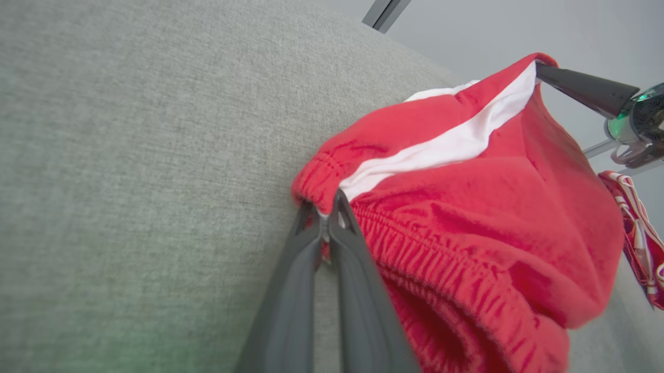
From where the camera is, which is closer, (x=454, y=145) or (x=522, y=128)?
(x=454, y=145)

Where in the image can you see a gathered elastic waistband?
(415, 249)

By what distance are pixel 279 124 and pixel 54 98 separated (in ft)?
0.273

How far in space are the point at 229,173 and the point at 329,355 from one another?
0.256ft

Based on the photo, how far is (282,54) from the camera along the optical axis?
0.153 m

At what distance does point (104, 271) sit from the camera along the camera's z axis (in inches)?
2.82

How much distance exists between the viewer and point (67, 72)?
0.090m

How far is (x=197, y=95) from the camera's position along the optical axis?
112 mm

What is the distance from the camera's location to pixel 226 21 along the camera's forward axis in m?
0.145

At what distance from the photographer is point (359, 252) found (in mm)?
72

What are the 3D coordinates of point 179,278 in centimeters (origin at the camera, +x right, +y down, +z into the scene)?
(-4.8, 3.1, 8.0)

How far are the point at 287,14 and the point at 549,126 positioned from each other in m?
0.243

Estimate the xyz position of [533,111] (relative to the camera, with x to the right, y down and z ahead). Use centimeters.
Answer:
(18.7, -6.4, 22.9)

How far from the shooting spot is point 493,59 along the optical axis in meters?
0.618

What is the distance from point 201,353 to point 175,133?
7.8cm

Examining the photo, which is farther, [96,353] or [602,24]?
[602,24]

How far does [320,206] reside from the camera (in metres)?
0.089
